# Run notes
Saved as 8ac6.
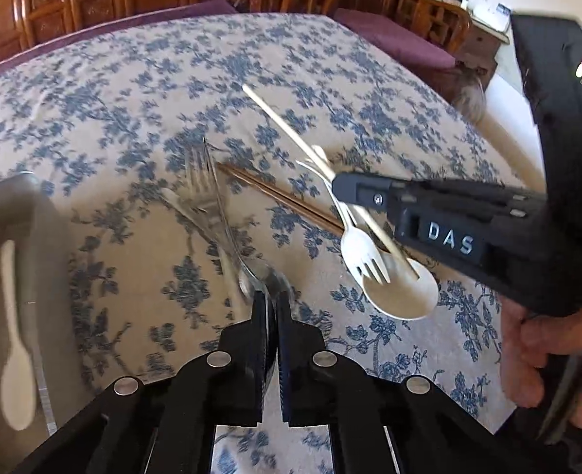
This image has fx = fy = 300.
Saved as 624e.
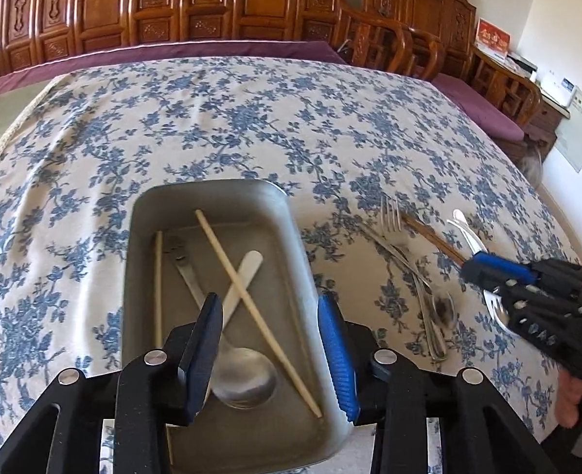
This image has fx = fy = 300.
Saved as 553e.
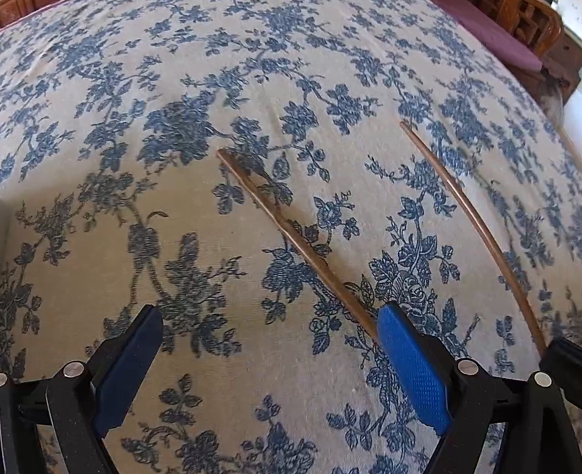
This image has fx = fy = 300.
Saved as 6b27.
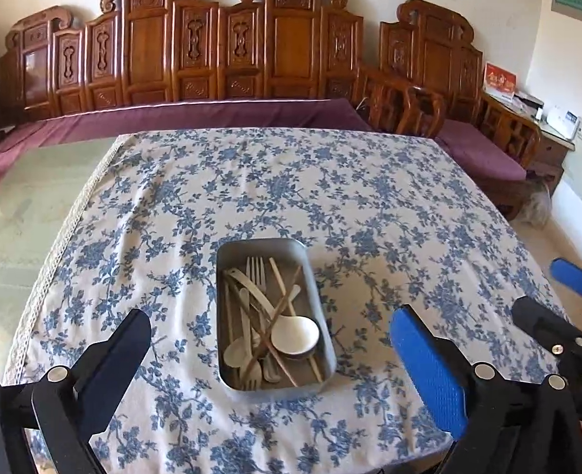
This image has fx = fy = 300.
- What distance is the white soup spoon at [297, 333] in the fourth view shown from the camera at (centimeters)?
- approximately 34.6 centimetres
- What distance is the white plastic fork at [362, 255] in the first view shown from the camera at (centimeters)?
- approximately 20.5 centimetres
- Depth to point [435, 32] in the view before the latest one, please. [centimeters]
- approximately 30.3 centimetres
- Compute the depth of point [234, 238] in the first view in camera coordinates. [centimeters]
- approximately 21.8 centimetres
